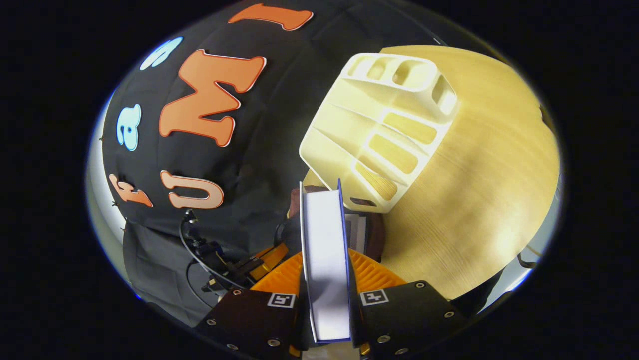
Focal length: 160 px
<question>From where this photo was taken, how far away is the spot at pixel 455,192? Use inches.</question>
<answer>8.3 in.</answer>
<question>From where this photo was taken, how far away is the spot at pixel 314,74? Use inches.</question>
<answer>16.7 in.</answer>
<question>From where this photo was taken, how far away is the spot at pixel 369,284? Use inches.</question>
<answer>3.0 in.</answer>
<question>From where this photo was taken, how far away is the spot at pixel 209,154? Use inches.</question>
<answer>18.3 in.</answer>
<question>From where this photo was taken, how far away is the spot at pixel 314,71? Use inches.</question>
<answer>16.3 in.</answer>
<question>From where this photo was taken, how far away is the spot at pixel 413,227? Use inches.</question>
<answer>10.8 in.</answer>
